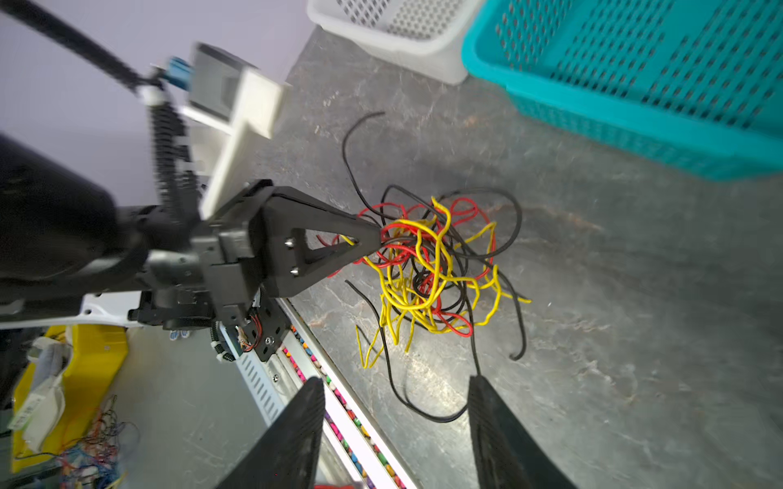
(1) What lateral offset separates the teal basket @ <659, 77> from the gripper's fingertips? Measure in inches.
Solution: 10.0 to the right
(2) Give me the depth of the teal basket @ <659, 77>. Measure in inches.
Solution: 10.2
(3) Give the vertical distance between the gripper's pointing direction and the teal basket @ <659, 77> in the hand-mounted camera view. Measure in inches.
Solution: 3.8 up
